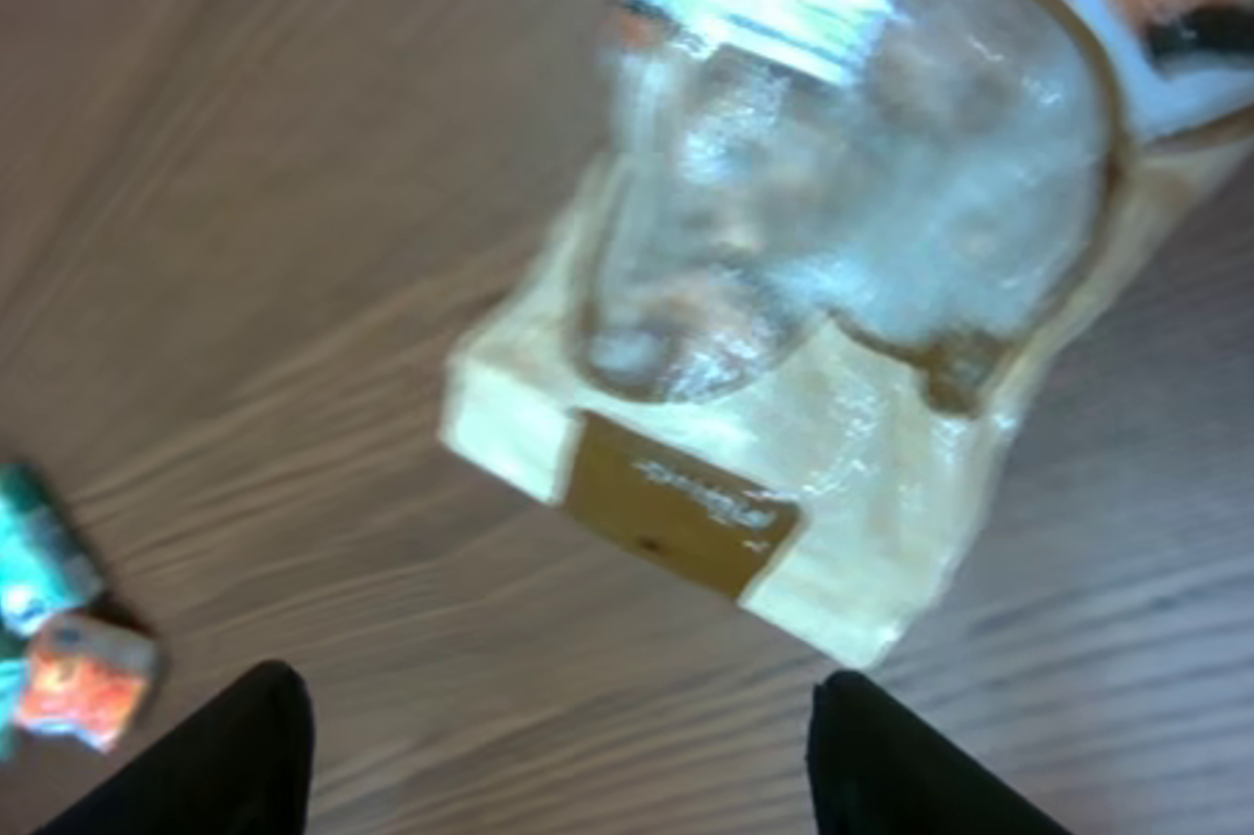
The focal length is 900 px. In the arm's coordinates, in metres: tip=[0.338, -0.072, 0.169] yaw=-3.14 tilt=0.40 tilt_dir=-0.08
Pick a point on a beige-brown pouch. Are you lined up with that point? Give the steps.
Beige-brown pouch: pixel (750, 373)
Where the gripper would land: (813, 299)
Gap right in the picture ≈ -0.013 m
Gap up in the picture ≈ -0.022 m
Picture right, in the arm's axes = (cos(yaw), sin(yaw)) = (cos(-3.14), sin(-3.14)) = (-1.000, -0.002)
Picture up, in the arm's axes = (-sin(yaw), cos(yaw)) = (0.002, -1.000)
Move = gap right * picture right + gap up * picture up = -0.013 * (-1.000, -0.002) + (-0.022) * (0.002, -1.000) = (0.013, 0.022) m
Goal = tip + move = (0.338, -0.072) + (0.013, 0.022) = (0.351, -0.050) m
Length of the move = sqrt(0.013^2 + 0.022^2) = 0.026 m
Lined up (within 0.02 m)? 0.026 >= 0.02, so no
